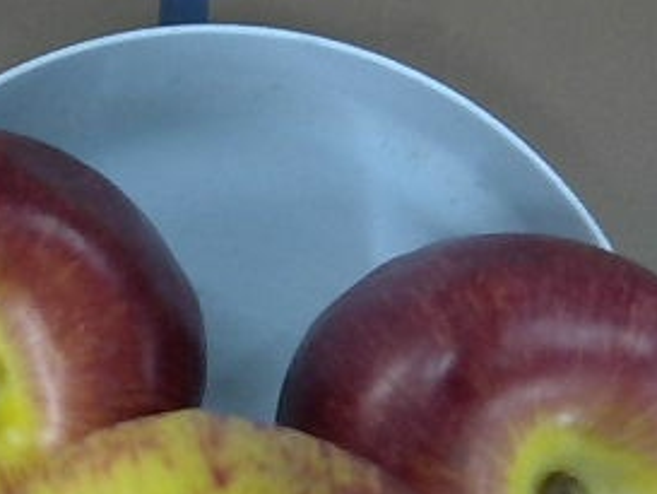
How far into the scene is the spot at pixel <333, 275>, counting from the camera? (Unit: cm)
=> 23.6 centimetres
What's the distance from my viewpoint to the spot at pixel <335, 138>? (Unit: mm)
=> 232 millimetres
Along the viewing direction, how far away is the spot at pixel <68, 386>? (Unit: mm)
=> 166 millimetres
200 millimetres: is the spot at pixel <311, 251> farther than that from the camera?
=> yes
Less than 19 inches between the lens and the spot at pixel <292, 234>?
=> yes
